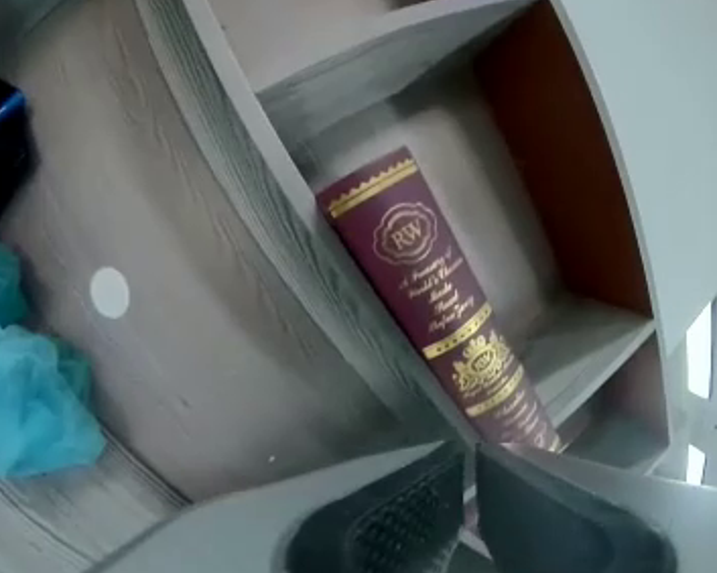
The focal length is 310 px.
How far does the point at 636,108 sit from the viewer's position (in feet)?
0.95

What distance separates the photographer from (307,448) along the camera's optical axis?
33.5 cm

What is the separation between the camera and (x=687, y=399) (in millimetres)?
1635

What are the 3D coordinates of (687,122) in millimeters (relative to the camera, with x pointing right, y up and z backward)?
(552, 317, -298)

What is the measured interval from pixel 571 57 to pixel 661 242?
41.4cm

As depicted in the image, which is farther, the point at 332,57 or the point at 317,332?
the point at 317,332

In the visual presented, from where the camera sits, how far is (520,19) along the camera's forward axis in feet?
0.56

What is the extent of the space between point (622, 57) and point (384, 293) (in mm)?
508

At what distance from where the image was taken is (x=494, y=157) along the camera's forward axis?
0.29m

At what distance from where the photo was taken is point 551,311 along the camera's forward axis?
1.033ft

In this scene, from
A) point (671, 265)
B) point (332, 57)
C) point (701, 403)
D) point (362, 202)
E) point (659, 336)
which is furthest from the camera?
point (701, 403)

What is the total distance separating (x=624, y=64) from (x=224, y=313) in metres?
0.61

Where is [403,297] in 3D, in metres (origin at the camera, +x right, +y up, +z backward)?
(0.019, -0.005, -0.134)

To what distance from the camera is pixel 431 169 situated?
290 mm

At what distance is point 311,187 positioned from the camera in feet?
0.95

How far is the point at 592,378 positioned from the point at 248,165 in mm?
346

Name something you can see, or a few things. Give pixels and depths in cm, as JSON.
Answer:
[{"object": "book", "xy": [441, 324], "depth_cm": 13.6}]

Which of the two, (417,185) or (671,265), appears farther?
(671,265)
